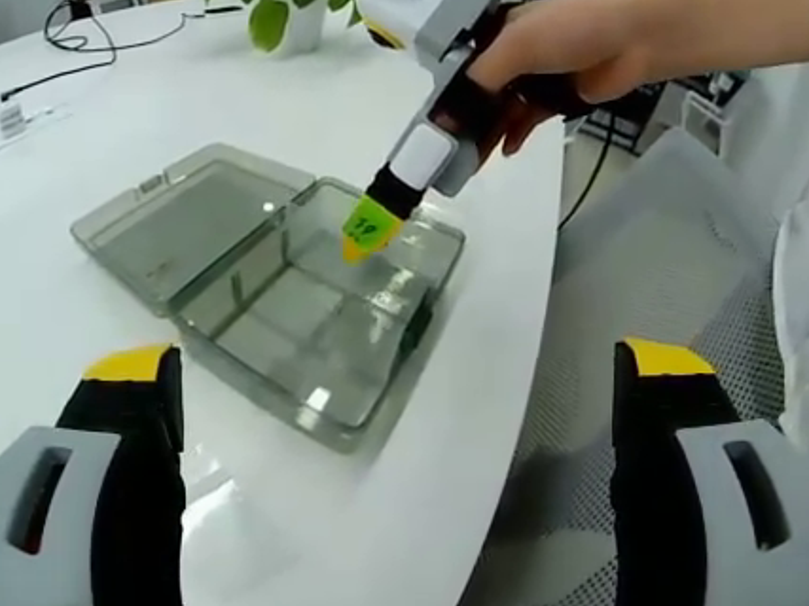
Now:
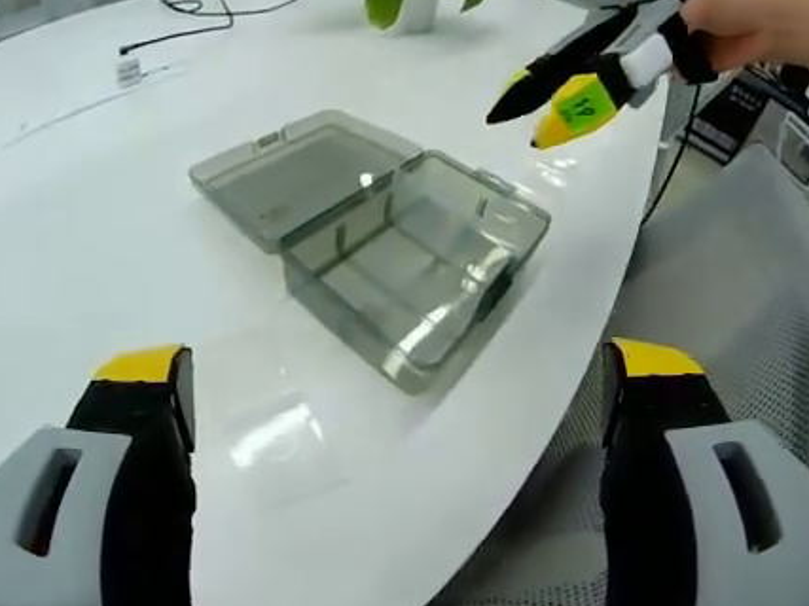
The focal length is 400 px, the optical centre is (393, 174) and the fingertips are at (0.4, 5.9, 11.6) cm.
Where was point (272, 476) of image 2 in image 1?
[214, 562]
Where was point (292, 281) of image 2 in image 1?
[190, 345]
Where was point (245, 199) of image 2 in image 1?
[131, 256]
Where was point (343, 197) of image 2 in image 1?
[236, 241]
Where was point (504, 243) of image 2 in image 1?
[417, 270]
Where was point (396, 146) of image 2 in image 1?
[287, 178]
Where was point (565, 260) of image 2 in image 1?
[484, 280]
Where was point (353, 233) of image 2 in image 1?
[250, 281]
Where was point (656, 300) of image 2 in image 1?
[585, 307]
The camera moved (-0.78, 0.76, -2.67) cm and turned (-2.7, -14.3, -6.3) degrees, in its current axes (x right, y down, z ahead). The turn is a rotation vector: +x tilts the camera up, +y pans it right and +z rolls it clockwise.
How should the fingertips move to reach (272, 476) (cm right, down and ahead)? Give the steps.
Same point in image 1: (214, 562)
Lens distortion: too large to triangulate
Depth by eye ≈ 15.5 cm
Right of the camera ≈ -6.2 cm
Down from the camera ≈ 15.6 cm
From the fingertips = (right, down, depth) - fingertips = (-6.2, 15.6, 15.5) - (0.4, 5.9, 11.6) = (-6.6, 9.7, 3.9) cm
Is that point where the fingertips would close? no
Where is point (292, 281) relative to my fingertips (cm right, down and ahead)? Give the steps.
Same point in image 1: (190, 345)
Lens distortion: too large to triangulate
Depth by eye ≈ 23.5 cm
Right of the camera ≈ -6.2 cm
Down from the camera ≈ 6.6 cm
From the fingertips = (right, down, depth) - fingertips = (-6.2, 6.6, 23.5) - (0.4, 5.9, 11.6) = (-6.6, 0.7, 11.9) cm
Is that point where the fingertips would close? no
